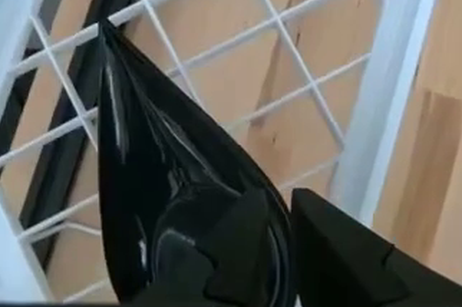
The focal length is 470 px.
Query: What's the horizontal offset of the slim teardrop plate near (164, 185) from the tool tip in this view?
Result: Left by 30 mm.
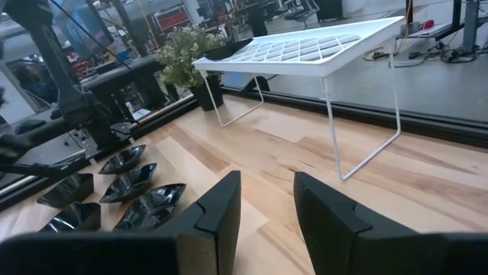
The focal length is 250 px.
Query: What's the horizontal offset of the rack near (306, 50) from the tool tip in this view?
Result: Right by 70 mm.
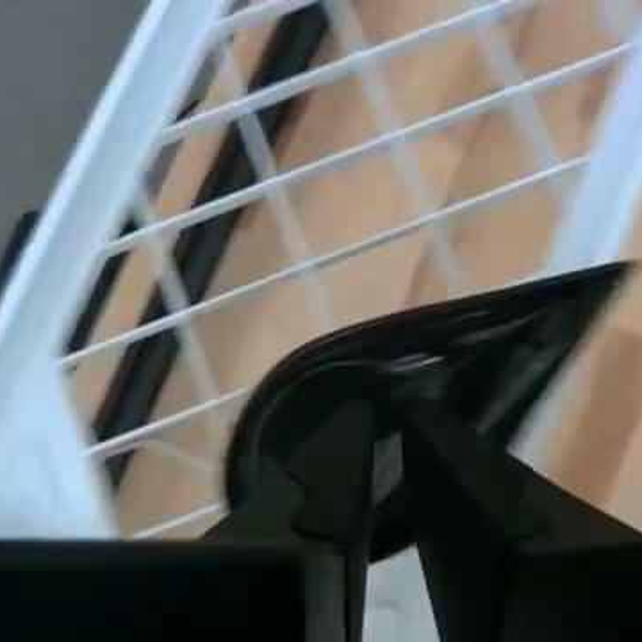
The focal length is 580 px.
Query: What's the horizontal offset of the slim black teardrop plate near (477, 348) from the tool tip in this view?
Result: Right by 18 mm.
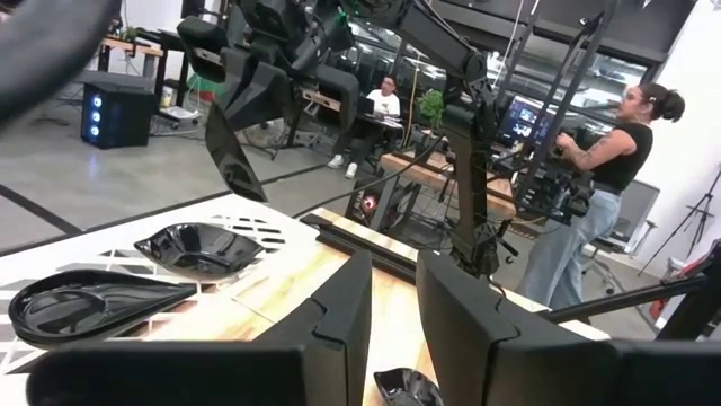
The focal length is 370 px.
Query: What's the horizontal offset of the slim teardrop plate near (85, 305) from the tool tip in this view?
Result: Left by 195 mm.
